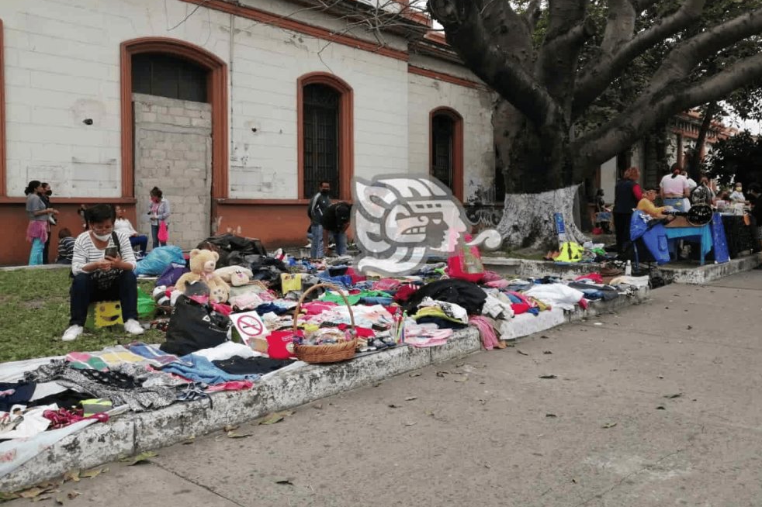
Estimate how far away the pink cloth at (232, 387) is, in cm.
432.0
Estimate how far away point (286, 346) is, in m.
5.246
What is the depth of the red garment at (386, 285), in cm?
869.9
